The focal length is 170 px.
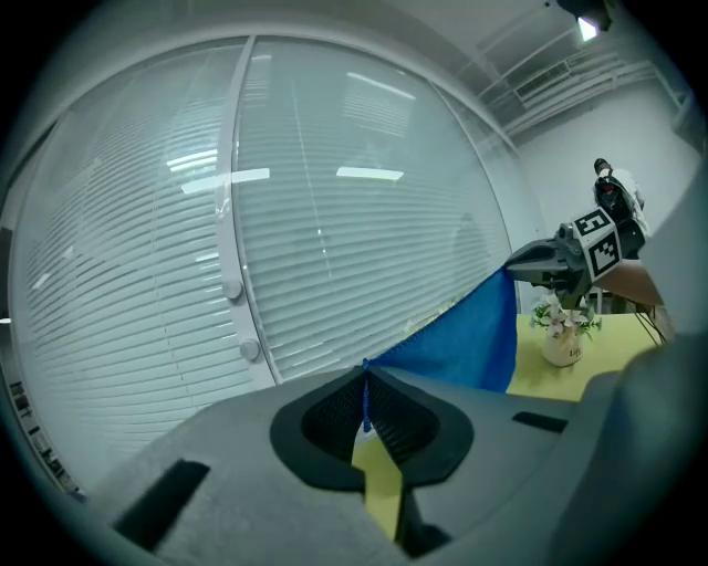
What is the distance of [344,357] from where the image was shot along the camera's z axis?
0.993 feet

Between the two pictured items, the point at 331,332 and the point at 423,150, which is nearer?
the point at 331,332

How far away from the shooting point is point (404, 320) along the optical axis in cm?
36.5

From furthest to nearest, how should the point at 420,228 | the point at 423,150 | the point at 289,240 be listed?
the point at 423,150
the point at 420,228
the point at 289,240

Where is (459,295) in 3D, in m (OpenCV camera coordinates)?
(0.300, 0.039, 0.457)

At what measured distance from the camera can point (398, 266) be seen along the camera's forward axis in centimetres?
37.1

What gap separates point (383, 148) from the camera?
390mm

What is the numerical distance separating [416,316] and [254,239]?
372 millimetres

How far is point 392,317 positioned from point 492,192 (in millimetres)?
886

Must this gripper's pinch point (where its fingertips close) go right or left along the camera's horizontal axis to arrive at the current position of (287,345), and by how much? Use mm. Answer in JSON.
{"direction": "left", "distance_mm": 133}

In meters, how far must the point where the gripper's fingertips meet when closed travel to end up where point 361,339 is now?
0.22

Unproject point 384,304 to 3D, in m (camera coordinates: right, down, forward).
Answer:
(0.052, 0.046, 0.347)

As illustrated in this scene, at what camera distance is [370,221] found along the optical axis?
1.150 feet

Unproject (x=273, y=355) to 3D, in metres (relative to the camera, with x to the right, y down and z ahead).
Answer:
(-0.145, 0.123, 0.251)

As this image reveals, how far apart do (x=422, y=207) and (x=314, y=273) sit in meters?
0.34

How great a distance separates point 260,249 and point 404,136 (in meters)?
0.56

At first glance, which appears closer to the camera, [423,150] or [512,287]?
[512,287]

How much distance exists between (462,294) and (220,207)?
629 mm

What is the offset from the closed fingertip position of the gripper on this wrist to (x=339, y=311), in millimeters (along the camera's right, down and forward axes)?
(-46, 0, 197)

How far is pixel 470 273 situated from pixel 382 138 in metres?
0.50

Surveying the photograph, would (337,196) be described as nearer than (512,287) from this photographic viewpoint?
No

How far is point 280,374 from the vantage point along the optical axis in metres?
0.25

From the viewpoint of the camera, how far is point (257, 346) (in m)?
0.23

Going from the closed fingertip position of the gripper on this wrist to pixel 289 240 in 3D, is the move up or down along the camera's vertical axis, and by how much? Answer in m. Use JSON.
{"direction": "up", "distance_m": 0.129}

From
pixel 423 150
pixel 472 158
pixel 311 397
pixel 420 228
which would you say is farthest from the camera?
pixel 472 158

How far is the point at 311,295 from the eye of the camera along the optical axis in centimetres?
28.8

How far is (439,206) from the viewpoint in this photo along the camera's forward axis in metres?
0.46
